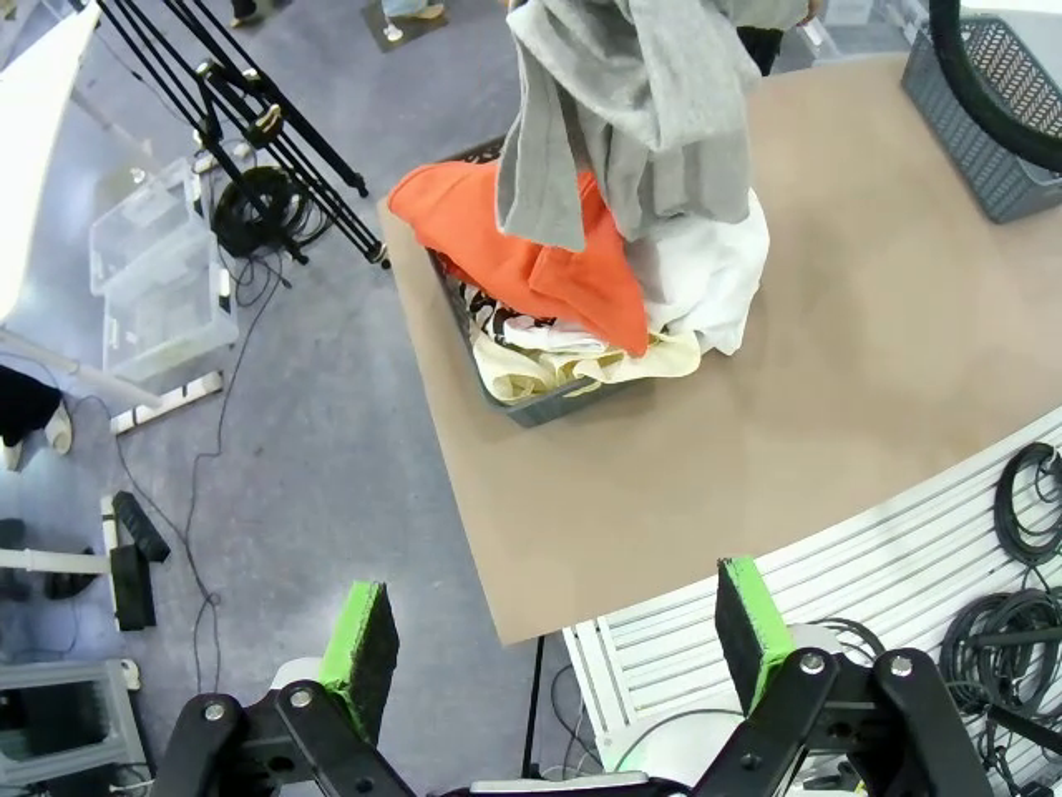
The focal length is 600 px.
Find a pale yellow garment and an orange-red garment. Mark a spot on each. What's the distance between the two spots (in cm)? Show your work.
Pale yellow garment: at (515, 374), depth ≈ 53.8 cm
Orange-red garment: at (443, 200), depth ≈ 54.6 cm
Gap in the image plane ≈ 18.0 cm
Depth gap = 54.6 - 53.8 = 0.8 cm
Straight-line distance = sqrt(gap in the image plane^2 + depth gap^2) = sqrt(18.0^2 + 0.8^2) = 18.0 cm
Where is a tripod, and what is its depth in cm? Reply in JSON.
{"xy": [208, 90], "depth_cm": 104.2}
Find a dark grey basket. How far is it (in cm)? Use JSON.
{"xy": [1013, 190], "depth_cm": 57.3}
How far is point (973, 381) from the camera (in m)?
0.605
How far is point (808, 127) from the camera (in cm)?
71.9
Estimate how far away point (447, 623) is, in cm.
148.5
